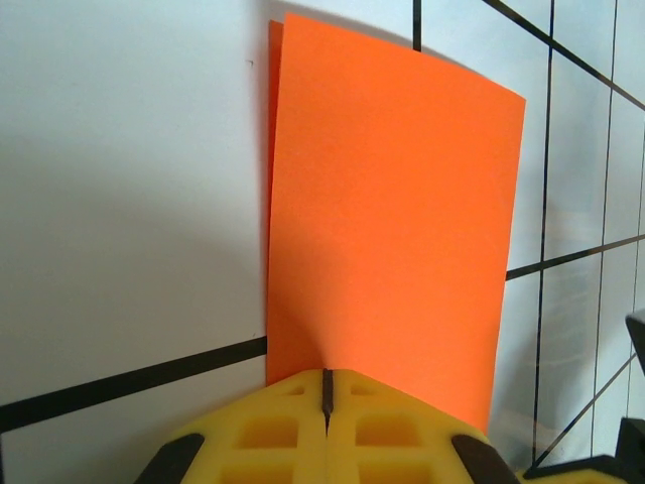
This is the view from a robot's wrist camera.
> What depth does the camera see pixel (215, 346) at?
7.1 cm
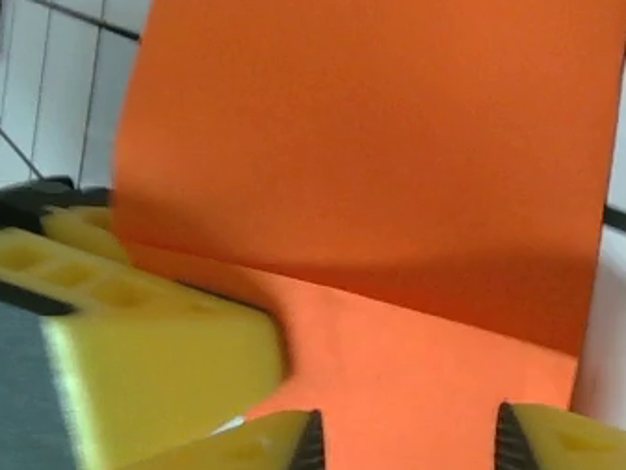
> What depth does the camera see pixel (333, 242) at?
14.5 cm
